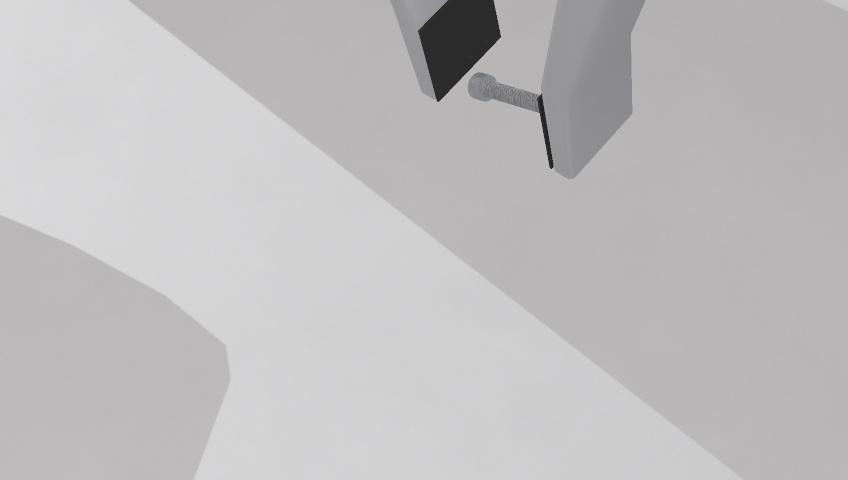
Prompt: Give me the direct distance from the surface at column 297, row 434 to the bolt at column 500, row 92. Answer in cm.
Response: They're about 11.1cm apart.

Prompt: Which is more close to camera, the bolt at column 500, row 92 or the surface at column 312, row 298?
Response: The bolt at column 500, row 92 is nearer the lens.

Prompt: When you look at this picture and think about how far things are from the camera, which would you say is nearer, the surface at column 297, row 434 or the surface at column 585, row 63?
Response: The surface at column 585, row 63, it seems.

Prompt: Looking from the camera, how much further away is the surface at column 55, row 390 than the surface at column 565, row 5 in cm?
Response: Just about 13.6cm.

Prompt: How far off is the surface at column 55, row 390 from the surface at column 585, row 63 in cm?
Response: I'd say 19.0cm.

